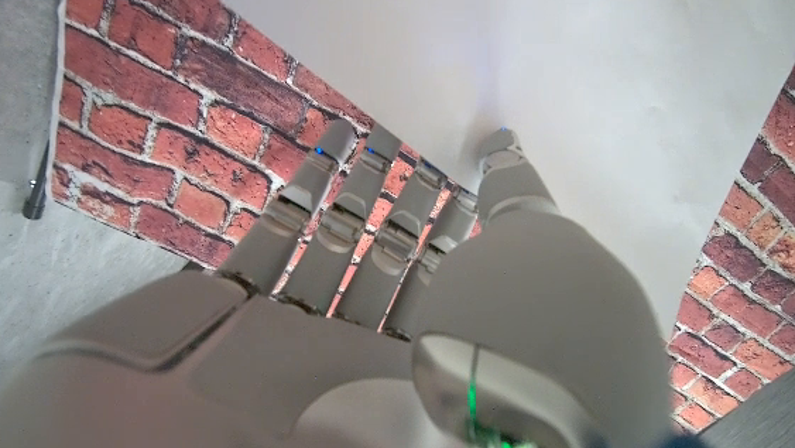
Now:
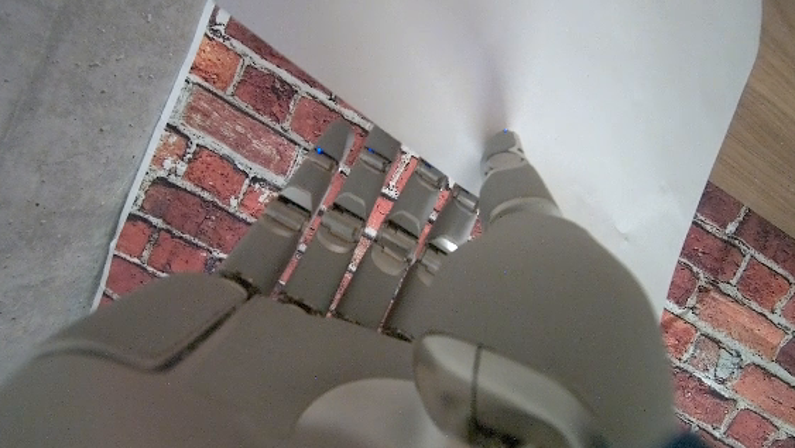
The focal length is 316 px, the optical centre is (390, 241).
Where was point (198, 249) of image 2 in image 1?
[164, 23]
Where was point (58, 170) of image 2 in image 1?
out of view
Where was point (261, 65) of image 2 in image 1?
out of view
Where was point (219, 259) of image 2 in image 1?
[190, 37]
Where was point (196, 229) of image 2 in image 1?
out of view
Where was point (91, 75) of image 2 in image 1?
out of view
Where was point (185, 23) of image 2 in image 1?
out of view
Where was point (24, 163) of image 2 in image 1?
out of view
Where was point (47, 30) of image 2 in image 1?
out of view
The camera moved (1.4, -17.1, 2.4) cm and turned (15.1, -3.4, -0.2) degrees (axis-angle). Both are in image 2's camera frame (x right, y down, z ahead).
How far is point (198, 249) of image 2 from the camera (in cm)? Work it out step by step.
In image 1: (164, 23)
Lens distortion: small, but non-square pixels can throw off triangulation
Depth by eye ≈ 50.6 cm
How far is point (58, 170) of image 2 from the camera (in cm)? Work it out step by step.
In image 1: out of view, so can't triangulate
Depth by eye ≈ 37.8 cm
